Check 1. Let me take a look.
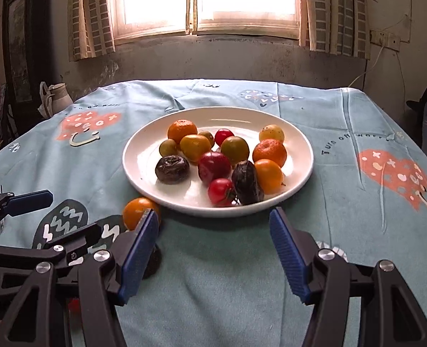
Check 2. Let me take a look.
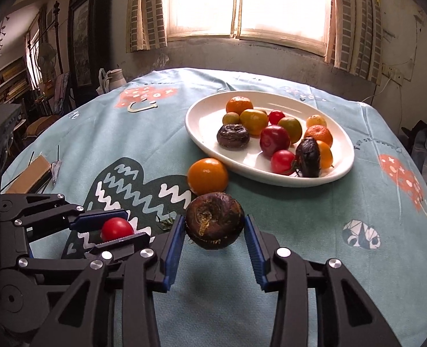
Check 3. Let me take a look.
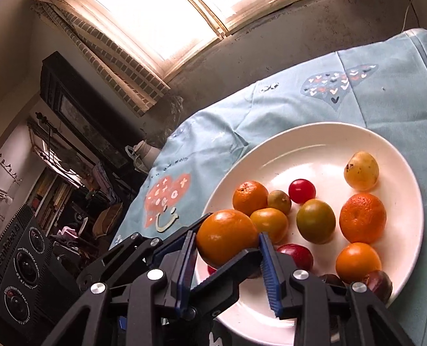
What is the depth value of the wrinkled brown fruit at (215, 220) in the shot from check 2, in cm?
11.3
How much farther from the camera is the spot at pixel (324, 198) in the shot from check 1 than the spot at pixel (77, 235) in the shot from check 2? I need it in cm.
9.4
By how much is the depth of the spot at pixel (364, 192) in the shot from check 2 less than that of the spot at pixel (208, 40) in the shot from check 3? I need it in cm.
68.1
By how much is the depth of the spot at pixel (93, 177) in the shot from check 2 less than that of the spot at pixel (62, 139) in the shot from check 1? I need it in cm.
17.0
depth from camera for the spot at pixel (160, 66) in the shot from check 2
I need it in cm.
101.4
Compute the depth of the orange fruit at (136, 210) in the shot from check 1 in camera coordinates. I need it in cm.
19.9
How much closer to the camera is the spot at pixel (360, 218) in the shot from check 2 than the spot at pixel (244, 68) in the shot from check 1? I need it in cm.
87.9
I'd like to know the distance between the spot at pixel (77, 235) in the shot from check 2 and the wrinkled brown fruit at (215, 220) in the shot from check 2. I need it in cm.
14.8
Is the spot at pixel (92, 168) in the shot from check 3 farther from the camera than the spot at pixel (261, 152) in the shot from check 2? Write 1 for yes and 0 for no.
1
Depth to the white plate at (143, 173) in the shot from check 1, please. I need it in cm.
27.9
